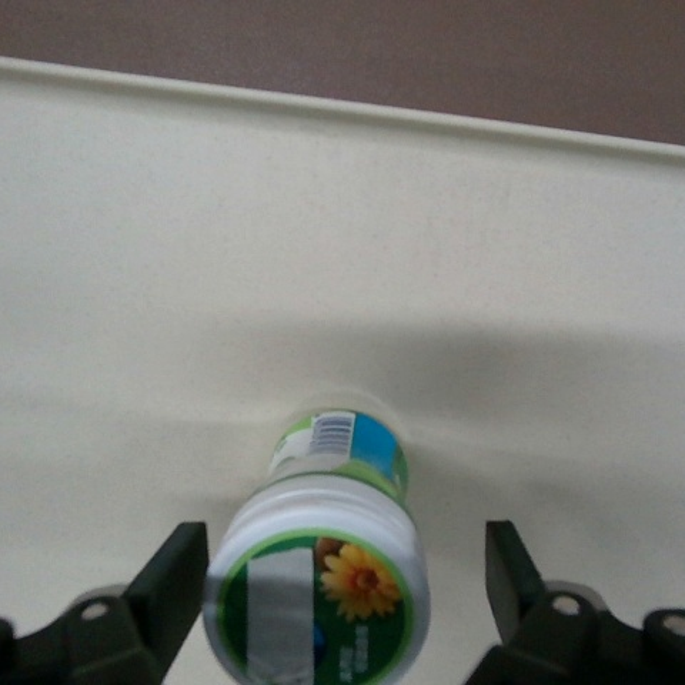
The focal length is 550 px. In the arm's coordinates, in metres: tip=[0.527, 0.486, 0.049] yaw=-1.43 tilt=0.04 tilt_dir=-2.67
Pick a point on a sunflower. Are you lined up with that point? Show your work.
Sunflower: at (358, 581)
Where the gripper would land: (348, 532)
Offset right in the picture ≈ 0.004 m
Offset up in the picture ≈ 0.007 m, ignoring height (the point only appears below the landing spot because of the viewpoint)
Picture right, in the arm's axes = (cos(yaw), sin(yaw)) = (cos(-1.43), sin(-1.43)) = (0.140, -0.990)
Picture up, in the arm's axes = (-sin(yaw), cos(yaw)) = (0.990, 0.140)
Move = offset right × picture right + offset up × picture up = 0.004 × (0.140, -0.990) + 0.007 × (0.990, 0.140) = (0.007, -0.003) m
New position = tip + move = (0.527, 0.486) + (0.007, -0.003) = (0.534, 0.483) m
Length of the move = √(0.007² + (-0.003)²) = 0.008 m
Lined up (within 0.02 m)? 0.008 < 0.02, so yes
